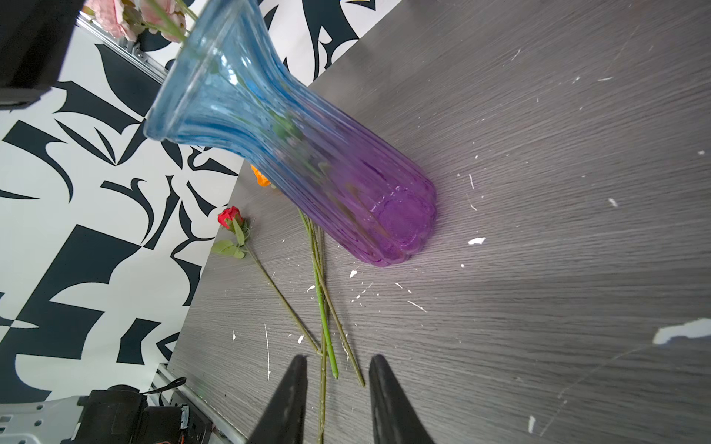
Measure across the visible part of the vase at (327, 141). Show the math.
True span: about 19.9 cm
Opposite edges: (178, 55), (435, 204)
Apparent span = sqrt((435 - 178)^2 + (204 - 55)^2) = 297 px
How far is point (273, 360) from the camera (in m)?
0.34
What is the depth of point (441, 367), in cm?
19.0
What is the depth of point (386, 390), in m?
0.07
